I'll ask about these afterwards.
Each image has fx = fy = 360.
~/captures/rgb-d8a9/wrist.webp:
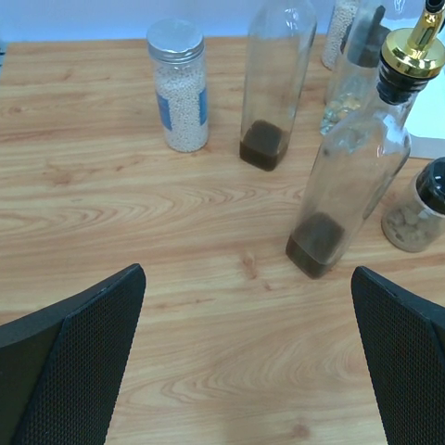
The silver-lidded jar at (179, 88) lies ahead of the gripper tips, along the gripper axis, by 11.3 inches.
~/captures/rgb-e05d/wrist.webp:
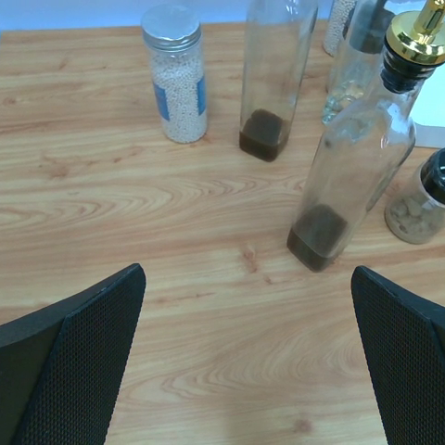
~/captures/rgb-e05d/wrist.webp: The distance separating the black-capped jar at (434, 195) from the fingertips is 10.7 inches.
